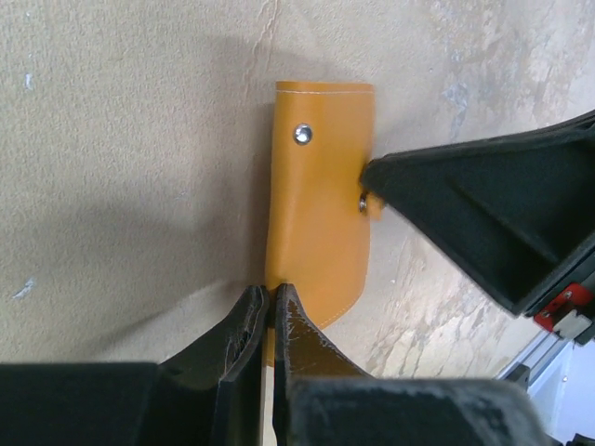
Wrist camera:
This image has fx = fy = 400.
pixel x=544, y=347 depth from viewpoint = 50.4 cm
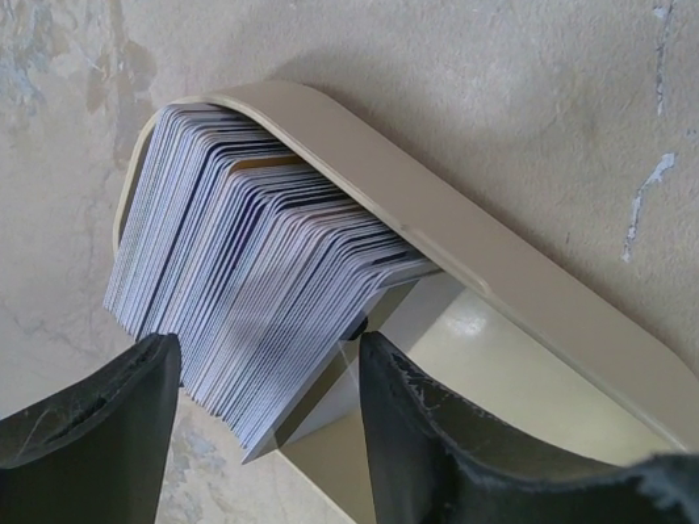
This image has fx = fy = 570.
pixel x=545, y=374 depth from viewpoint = 18.2 cm
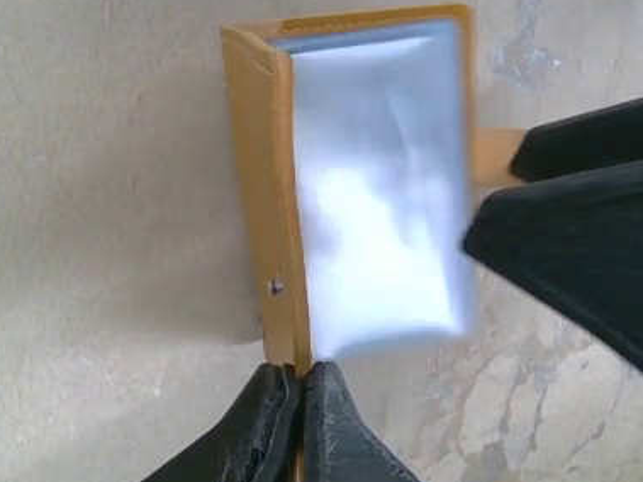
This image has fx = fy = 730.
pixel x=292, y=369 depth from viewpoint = 13.7 cm
